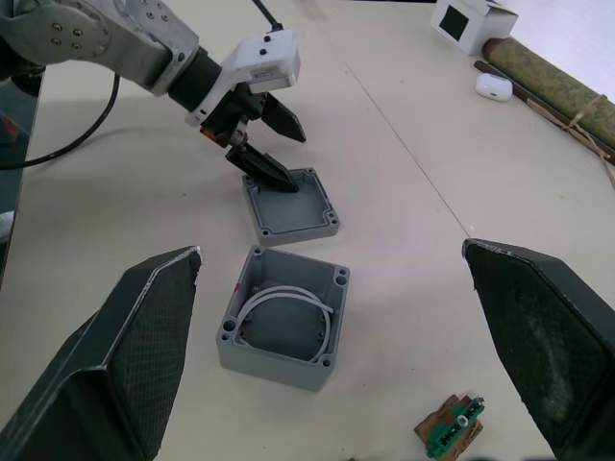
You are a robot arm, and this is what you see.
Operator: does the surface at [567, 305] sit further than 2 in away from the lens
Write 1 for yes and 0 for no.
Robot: 1
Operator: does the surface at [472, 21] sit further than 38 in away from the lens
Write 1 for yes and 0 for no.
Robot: 0
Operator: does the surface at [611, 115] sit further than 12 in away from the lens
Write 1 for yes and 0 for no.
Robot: 1
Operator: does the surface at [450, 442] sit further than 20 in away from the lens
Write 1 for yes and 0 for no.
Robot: 0
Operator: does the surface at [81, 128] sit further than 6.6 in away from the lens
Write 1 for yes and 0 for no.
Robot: 1
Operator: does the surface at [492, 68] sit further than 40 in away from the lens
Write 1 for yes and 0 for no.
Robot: 0
